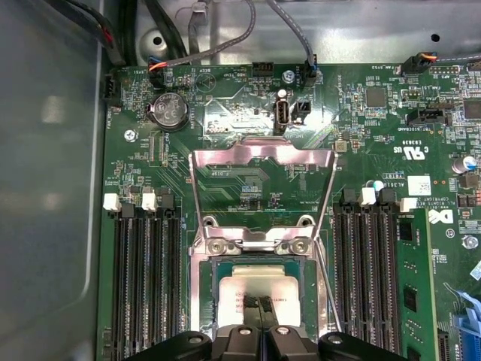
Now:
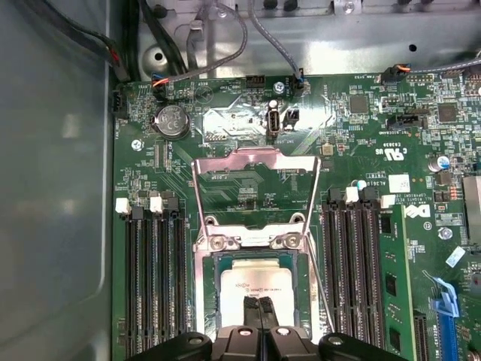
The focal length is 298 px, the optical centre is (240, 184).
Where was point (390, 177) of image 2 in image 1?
[409, 178]
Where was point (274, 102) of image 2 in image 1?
[283, 92]
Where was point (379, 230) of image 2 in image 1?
[396, 237]
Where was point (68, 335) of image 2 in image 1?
[41, 348]
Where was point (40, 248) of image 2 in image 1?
[8, 249]
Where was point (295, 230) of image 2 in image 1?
[304, 234]
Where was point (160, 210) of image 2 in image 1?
[153, 209]
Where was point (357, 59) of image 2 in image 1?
[374, 49]
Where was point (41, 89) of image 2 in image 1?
[16, 63]
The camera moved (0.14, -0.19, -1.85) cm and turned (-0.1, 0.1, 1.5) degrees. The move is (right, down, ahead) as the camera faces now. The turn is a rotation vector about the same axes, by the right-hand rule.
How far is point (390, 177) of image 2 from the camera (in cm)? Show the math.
Same point in image 1: (409, 178)
Lens distortion: small
Without the rotation = (409, 178) rotated by (0.1, -0.1, -1.5) degrees = (408, 173)
Disparity in x = 408 - 390 = 18 px
Pixels from centre = 408 - 240 = 168 px
Depth = (focal length × move right - pixels from centre × move ahead) / disparity = (298 × 0.14 - 168 × (-1.85)) / 18 = (41.72 - (-310.8)) / 18 = 352.52 / 18 = 19.6 cm
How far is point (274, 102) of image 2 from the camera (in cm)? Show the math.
Same point in image 1: (283, 92)
Lens distortion: small
Without the rotation = (283, 92) rotated by (0.1, -0.1, -1.5) degrees = (280, 90)
Disparity in y = 90 - 102 = -12 px
Pixels from centre = 90 - 184 = -94 px
Depth = (focal length × move down - pixels from centre × move ahead) / disparity = (298 × (-0.19) - (-94) × (-1.85)) / (-12) = (-56.62 - 173.9) / (-12) = -230.52 / (-12) = 19.2 cm
